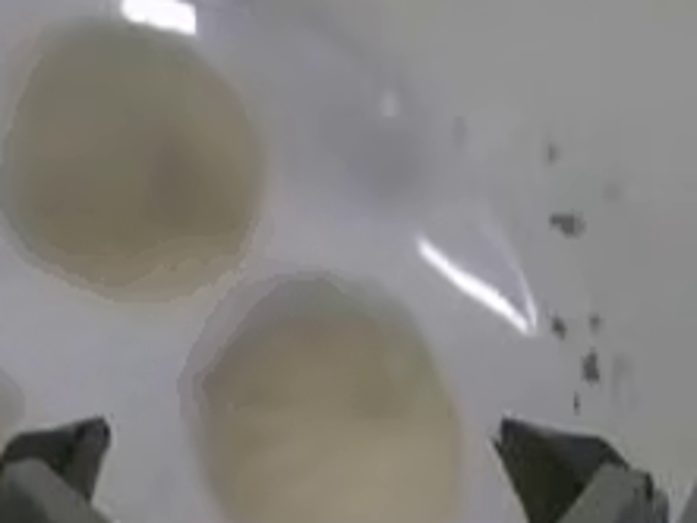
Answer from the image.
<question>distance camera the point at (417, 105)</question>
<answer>The point at (417, 105) lies at roughly 36.0 cm from the camera.</answer>
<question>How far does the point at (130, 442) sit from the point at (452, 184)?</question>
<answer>The straight-line distance between the point at (452, 184) and the point at (130, 442) is 14.1 cm.</answer>
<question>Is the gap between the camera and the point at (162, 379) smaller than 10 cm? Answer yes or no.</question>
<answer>no</answer>
